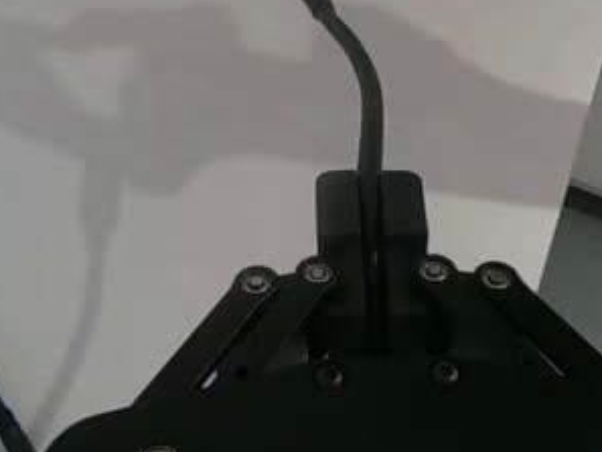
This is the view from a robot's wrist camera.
Which is the closer of the two, the surface at column 215, row 130 or the surface at column 422, row 317?
=> the surface at column 422, row 317
nearer the camera? the surface at column 94, row 442 or the surface at column 183, row 98
=> the surface at column 94, row 442
Quick sanity check: the surface at column 313, row 45 more than 20 centimetres out from the camera? Answer yes or no.
=> yes
i need the depth for the surface at column 521, row 35
=> 45.8 centimetres
